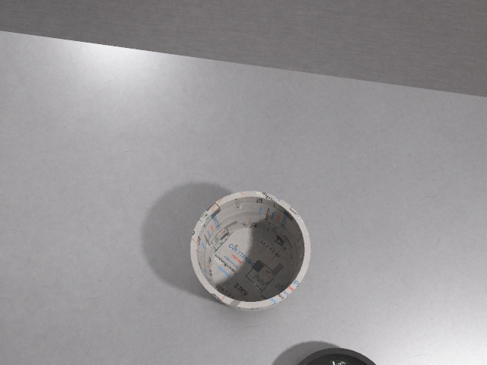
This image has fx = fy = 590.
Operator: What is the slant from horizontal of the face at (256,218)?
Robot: 83°
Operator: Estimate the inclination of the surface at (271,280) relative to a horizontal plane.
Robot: 0°
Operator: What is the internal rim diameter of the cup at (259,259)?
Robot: 9 cm
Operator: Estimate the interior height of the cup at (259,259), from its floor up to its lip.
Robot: 7 cm
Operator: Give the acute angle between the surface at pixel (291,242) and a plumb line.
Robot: 7°
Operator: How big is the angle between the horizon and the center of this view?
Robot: 69°
